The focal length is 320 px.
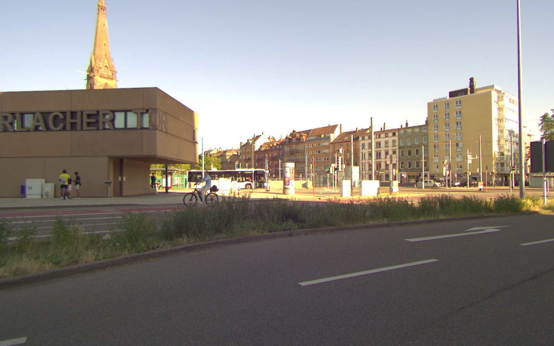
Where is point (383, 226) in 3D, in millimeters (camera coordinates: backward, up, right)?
(-9121, -1493, 3046)

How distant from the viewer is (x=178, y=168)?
144 feet

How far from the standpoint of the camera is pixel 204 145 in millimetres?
43858

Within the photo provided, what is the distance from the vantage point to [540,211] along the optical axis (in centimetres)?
1322

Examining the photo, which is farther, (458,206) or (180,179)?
(180,179)

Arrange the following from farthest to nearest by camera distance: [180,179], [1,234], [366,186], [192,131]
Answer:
[180,179] > [192,131] > [366,186] > [1,234]

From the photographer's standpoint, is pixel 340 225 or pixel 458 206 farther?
pixel 458 206

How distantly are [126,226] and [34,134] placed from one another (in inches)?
883

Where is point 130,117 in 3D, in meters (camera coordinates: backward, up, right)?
(-22.50, 3.81, -10.52)

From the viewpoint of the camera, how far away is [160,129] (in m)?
22.7

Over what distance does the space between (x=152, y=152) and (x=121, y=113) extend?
3.74 m

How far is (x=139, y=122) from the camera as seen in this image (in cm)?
2232

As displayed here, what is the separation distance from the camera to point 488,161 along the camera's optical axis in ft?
258

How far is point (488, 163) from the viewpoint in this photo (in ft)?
258

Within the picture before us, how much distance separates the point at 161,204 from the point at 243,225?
1039 cm

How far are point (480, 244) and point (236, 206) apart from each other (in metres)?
6.08

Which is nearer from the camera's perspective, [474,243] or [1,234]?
[1,234]

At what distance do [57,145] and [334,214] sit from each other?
2239 centimetres

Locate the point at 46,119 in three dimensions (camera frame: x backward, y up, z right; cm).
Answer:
(-2295, 379, -1693)

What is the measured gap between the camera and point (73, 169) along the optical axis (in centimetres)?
2249

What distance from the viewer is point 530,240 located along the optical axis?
7467 millimetres

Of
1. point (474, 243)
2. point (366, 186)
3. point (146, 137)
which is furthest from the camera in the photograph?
point (366, 186)

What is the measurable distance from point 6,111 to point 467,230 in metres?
29.5
